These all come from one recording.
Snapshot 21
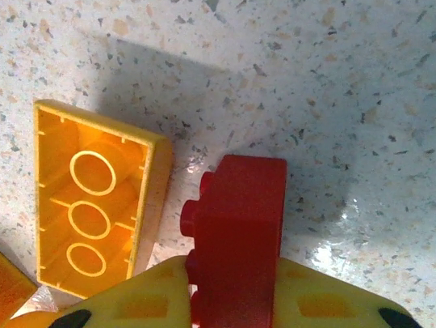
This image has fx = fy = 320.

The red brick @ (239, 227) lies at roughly 0.07 m from the camera.
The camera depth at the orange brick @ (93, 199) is 0.09 m.
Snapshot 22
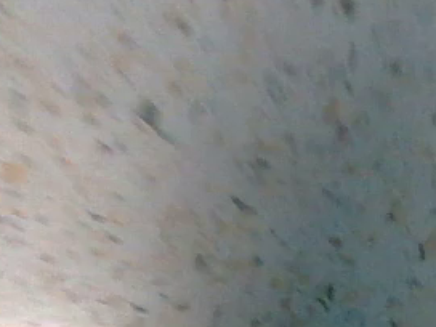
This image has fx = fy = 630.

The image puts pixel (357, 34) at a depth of 0.10 m.
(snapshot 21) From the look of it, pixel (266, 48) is 0.08 m from the camera.
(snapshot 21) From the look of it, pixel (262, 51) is 0.08 m from the camera.
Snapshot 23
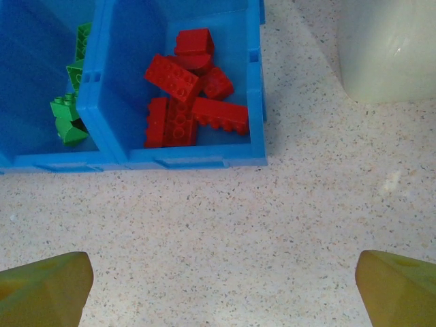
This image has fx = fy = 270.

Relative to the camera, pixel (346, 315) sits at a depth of 0.24 m.
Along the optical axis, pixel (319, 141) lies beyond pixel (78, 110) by 0.05 m.
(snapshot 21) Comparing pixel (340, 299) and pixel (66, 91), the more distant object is pixel (66, 91).
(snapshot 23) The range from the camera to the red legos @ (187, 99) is 0.30 m.
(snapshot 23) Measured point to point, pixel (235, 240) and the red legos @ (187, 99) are 0.16 m apart.
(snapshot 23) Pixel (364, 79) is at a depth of 0.25 m.
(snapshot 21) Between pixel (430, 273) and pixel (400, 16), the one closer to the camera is pixel (400, 16).
